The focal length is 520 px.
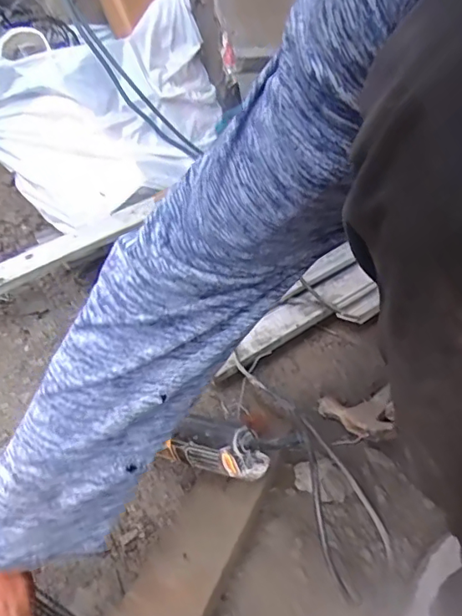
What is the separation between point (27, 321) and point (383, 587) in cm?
65.5

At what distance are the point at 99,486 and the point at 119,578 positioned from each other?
9.15 inches

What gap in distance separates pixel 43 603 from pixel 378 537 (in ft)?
1.14

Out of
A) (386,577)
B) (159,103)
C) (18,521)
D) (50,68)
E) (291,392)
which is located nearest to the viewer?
(18,521)

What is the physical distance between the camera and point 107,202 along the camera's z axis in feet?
2.87

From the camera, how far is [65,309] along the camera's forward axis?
2.876 feet

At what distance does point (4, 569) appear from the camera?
34.7cm

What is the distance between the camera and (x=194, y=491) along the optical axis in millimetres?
543

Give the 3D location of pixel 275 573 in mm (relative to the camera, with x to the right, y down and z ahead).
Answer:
(45, 271, 507)

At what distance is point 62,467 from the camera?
0.35 m

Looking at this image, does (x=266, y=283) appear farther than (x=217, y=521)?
No

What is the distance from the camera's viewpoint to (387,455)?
63.7cm

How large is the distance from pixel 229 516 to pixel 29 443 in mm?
248

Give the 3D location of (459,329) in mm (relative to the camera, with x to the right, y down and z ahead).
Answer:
(67, 7, 150)

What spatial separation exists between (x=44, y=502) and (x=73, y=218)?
1.988 feet

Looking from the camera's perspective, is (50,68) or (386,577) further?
(50,68)

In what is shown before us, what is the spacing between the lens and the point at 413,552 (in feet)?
1.76

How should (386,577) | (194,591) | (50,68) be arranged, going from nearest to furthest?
(194,591), (386,577), (50,68)

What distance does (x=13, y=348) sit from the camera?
0.82 metres

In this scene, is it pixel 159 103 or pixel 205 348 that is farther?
pixel 159 103

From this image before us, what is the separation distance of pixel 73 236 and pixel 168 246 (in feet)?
1.88

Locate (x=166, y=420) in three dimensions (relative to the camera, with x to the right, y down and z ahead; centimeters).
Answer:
(-4.8, 8.4, 37.8)

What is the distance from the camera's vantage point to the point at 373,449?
25.38 inches
